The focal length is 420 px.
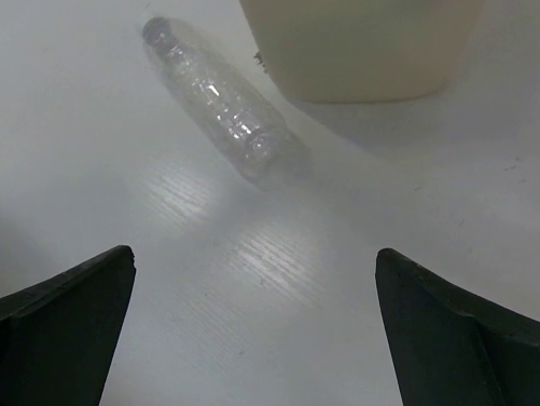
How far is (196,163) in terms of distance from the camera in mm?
422

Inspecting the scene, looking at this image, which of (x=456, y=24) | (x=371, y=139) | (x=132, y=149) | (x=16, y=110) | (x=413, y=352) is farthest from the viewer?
(x=16, y=110)

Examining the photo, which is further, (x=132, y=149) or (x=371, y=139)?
(x=132, y=149)

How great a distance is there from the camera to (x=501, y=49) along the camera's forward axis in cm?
40.1

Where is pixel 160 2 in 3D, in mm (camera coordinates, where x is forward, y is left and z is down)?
(499, 131, -238)

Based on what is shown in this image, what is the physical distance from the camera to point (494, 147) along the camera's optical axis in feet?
1.22

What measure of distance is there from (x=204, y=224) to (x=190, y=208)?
0.02m

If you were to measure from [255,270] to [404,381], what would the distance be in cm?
26.5

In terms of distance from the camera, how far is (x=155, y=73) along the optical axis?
46.8cm

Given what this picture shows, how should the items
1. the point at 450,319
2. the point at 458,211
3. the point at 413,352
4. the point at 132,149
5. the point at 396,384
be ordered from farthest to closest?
the point at 132,149 → the point at 458,211 → the point at 396,384 → the point at 413,352 → the point at 450,319

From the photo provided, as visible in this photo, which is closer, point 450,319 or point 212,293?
point 450,319

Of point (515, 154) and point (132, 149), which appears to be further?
point (132, 149)

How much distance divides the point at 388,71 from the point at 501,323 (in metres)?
0.31

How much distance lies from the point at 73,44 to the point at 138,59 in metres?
0.09

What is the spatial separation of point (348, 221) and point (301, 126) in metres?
0.11

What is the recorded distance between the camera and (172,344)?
371mm

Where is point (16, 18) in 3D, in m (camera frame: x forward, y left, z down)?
(0.536, 0.325, -0.236)

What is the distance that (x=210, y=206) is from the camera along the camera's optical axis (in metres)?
0.41

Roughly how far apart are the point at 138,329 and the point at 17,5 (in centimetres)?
45.5

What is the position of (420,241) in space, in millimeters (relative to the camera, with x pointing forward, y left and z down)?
(360, -129, 33)

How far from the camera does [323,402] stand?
0.34m

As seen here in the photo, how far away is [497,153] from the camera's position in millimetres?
371

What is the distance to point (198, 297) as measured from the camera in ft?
1.25
